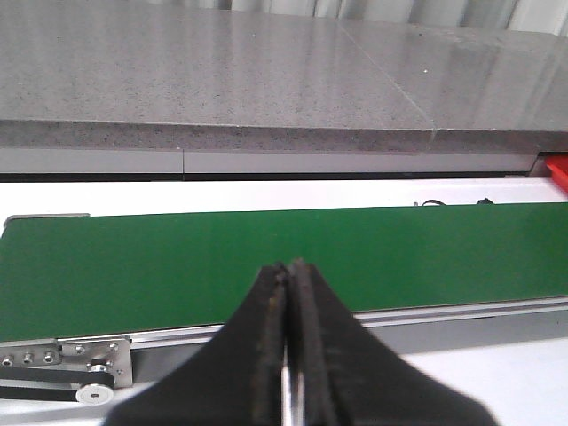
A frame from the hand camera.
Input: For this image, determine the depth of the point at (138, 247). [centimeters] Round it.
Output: 43 centimeters
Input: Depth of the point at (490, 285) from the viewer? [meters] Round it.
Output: 0.43 meters
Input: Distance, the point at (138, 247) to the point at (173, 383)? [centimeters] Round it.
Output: 39 centimeters
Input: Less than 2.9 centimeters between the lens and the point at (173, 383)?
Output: No
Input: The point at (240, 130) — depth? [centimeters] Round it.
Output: 61 centimeters
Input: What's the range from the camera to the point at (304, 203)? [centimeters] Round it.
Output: 63 centimeters
